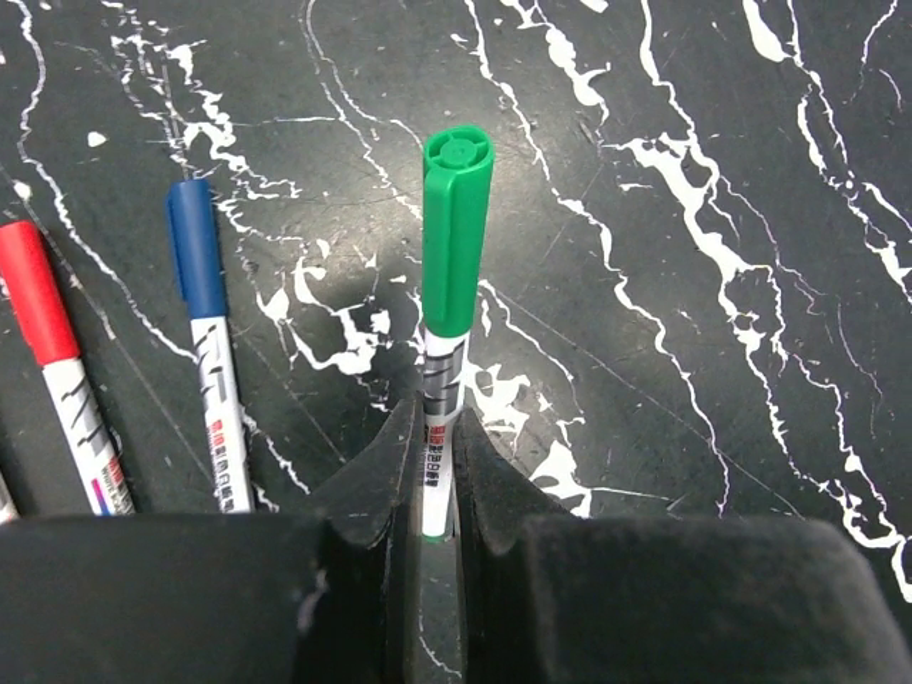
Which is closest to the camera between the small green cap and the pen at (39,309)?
small green cap

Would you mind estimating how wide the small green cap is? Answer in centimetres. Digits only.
1.1

